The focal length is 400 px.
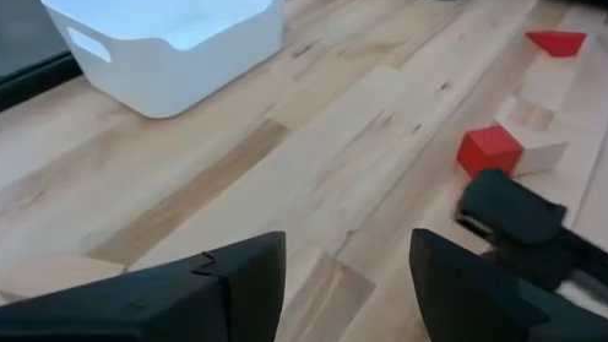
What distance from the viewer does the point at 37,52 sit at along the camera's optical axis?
84.06 inches

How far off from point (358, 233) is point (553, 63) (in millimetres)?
335

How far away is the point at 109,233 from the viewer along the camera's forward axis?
0.274 meters

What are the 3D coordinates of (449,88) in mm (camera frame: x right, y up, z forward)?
(147, 83, 401)

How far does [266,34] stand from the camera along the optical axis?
1.360ft

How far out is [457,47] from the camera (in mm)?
463

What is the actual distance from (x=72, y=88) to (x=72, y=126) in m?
0.063

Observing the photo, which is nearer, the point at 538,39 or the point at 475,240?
the point at 475,240

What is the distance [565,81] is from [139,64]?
41.9 cm

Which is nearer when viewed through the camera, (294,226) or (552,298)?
(552,298)

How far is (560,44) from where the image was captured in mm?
447

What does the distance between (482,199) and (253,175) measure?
20.0cm

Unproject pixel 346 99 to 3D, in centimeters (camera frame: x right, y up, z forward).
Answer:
(4.1, 6.8, 38.5)

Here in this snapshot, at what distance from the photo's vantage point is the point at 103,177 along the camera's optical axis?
31.1 centimetres

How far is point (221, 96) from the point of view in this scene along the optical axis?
1.273 feet

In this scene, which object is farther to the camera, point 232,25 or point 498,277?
point 232,25

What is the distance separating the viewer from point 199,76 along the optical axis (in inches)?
14.23

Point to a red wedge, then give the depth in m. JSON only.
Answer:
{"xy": [554, 42], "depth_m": 0.452}
